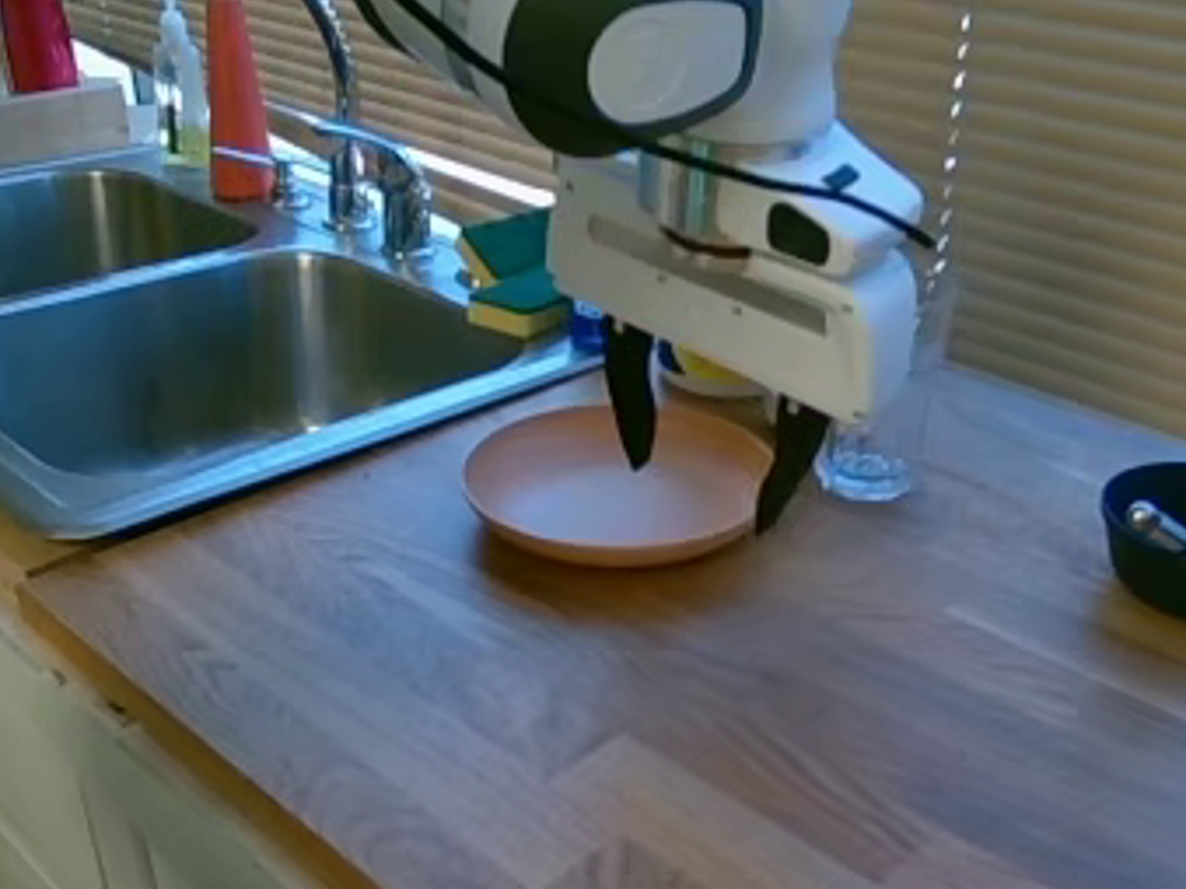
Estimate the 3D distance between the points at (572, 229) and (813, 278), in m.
0.15
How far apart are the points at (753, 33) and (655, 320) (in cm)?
18.4
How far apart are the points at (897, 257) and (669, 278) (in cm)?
11.5
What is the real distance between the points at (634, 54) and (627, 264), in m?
0.18
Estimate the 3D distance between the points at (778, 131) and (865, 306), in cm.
8.2
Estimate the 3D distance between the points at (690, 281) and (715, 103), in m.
0.13
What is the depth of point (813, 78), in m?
0.58
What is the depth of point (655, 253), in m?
0.68
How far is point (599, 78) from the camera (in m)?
0.51
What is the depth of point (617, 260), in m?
0.69
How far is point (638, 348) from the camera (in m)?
0.72
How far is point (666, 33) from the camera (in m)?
0.51
